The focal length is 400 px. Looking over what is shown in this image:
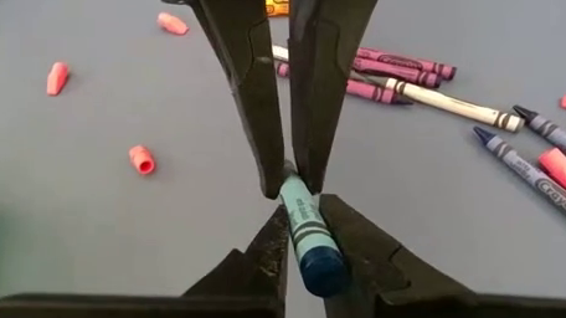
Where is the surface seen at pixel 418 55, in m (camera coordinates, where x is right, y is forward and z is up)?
(0.093, 0.282, 0.071)

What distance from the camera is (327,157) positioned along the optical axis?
124mm

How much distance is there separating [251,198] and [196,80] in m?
0.11

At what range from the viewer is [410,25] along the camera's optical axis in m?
0.30

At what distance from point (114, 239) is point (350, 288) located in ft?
0.62

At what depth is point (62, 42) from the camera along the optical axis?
0.32 m

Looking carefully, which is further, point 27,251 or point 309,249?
point 27,251

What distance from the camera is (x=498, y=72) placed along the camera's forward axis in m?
0.27

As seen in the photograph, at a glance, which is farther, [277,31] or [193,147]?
[277,31]

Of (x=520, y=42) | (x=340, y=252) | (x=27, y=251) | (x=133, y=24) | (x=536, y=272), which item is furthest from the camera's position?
(x=133, y=24)

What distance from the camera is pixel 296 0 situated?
0.439ft

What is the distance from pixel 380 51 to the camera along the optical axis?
285 mm

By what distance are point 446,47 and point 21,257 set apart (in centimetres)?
30.1

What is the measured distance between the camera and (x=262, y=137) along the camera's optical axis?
11.8 centimetres

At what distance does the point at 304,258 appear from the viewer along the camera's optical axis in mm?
81

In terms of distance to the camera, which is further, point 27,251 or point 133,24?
point 133,24

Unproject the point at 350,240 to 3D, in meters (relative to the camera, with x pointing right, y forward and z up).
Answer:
(0.013, 0.079, -0.016)

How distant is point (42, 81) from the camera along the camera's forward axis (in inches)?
11.71

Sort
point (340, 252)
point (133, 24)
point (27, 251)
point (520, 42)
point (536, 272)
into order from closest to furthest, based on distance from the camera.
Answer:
point (340, 252) < point (536, 272) < point (27, 251) < point (520, 42) < point (133, 24)

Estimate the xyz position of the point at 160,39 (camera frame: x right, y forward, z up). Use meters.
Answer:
(-0.099, 0.314, 0.096)

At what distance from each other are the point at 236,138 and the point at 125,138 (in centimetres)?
7.6

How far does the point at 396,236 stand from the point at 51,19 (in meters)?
0.34

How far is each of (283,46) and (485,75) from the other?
0.448ft
